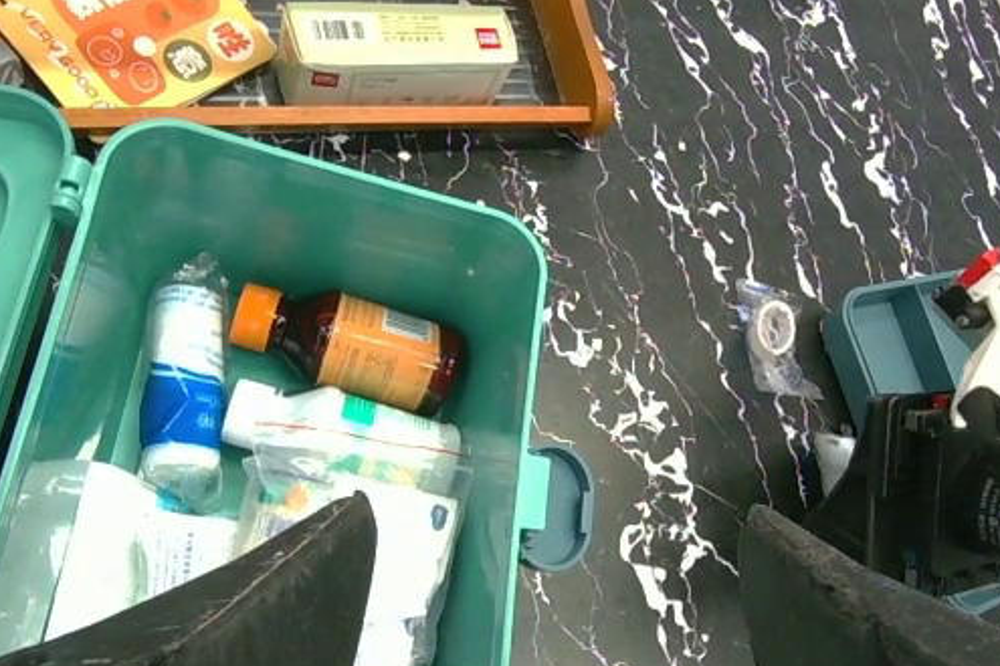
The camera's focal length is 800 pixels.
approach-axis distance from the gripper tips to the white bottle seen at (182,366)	14 centimeters.
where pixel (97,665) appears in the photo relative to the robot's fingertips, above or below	Below.
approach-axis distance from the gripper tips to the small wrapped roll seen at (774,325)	29 centimeters.
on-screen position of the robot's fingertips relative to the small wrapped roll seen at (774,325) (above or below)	Below.
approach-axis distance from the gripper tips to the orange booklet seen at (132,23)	31 centimeters.
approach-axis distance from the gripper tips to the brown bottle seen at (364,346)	17 centimeters.
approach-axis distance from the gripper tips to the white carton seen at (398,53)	30 centimeters.
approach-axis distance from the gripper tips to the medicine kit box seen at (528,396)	11 centimeters.
